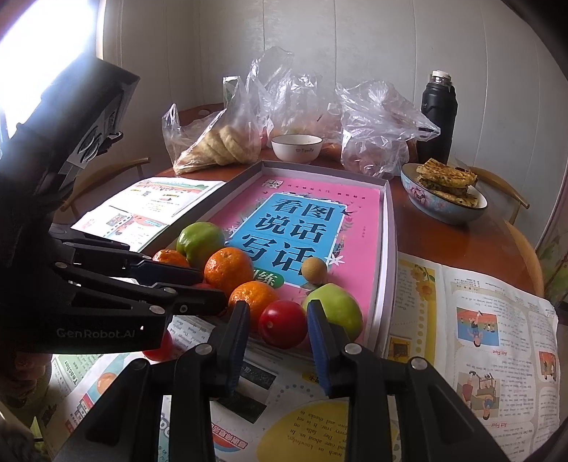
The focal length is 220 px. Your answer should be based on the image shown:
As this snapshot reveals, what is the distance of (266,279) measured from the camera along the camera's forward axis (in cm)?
20.1

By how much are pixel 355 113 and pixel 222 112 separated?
0.27 meters

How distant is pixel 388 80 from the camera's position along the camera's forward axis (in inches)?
32.01

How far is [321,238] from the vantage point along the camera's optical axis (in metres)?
0.25

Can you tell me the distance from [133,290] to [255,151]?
458mm

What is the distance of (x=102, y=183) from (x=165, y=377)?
3.590 ft

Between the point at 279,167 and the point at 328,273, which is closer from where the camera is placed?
the point at 328,273

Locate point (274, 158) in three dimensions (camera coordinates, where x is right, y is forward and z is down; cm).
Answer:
(-2.3, 53.8, -18.2)

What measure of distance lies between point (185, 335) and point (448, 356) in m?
0.23

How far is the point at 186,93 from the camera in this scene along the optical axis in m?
1.11

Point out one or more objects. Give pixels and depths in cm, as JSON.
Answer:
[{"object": "black flask", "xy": [437, 115], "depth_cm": 40.7}, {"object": "round wooden table", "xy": [464, 242], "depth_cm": 26.4}]

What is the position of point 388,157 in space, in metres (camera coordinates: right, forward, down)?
(0.205, 0.388, -0.147)

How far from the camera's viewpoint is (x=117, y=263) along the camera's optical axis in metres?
0.12

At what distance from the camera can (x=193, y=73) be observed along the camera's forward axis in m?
1.10

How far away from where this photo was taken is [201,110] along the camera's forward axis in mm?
1076

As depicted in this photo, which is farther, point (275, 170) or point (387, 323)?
point (275, 170)

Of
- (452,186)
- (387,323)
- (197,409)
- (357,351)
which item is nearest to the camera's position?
(197,409)

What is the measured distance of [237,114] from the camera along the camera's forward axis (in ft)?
1.43
